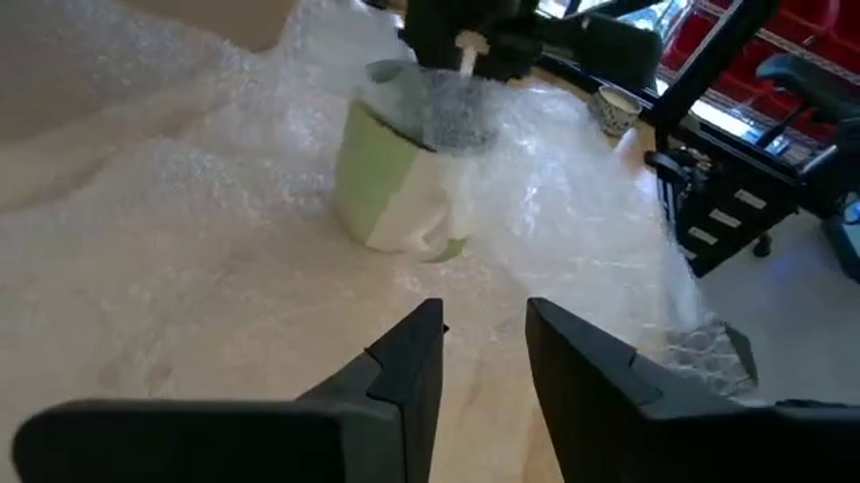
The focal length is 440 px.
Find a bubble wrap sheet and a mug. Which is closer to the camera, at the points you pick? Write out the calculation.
Bubble wrap sheet: at (190, 282), depth ≈ 24.8 cm
Mug: at (613, 106), depth ≈ 54.0 cm
Comparison: 24.8 < 54.0
Closer: bubble wrap sheet
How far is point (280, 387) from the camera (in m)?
0.23
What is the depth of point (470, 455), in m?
0.24
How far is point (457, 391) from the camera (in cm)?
26.3
